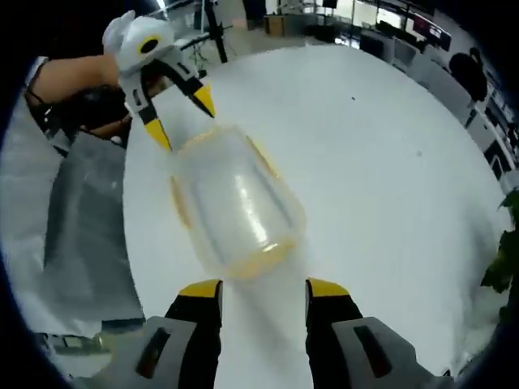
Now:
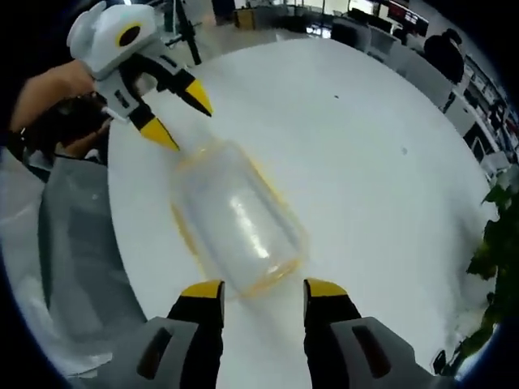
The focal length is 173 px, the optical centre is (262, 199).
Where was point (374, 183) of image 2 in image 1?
[384, 181]
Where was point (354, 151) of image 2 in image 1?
[365, 149]
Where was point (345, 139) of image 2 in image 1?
[356, 137]
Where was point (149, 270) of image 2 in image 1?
[148, 245]
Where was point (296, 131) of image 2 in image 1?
[308, 127]
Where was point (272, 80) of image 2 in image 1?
[289, 81]
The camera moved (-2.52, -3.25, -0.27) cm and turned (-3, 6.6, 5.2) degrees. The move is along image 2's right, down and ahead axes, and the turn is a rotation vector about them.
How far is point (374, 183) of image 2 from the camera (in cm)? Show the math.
Same point in image 1: (384, 181)
Lens distortion: too large to triangulate
Estimated depth ≈ 25.8 cm
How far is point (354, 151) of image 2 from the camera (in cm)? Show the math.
Same point in image 1: (365, 149)
Lens distortion: too large to triangulate
Estimated depth ≈ 28.3 cm
